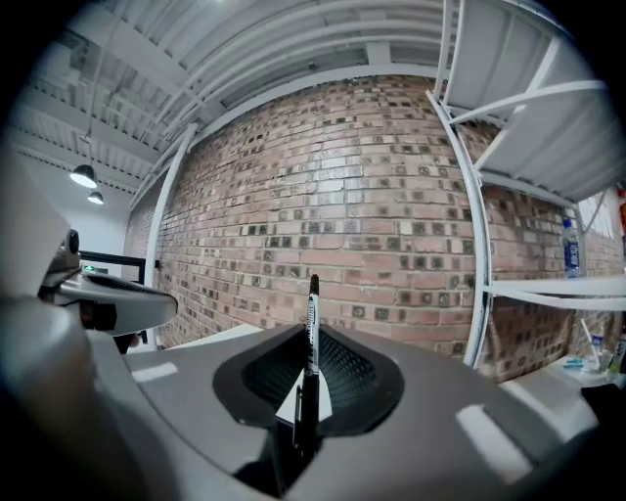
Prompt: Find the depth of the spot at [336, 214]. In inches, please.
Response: roughly 22.2 in

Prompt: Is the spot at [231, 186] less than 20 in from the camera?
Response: no

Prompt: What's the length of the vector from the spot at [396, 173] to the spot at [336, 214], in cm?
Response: roughly 29.9 cm

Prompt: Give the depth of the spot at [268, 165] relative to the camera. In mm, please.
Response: roughly 730 mm

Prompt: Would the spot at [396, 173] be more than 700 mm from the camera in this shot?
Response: no

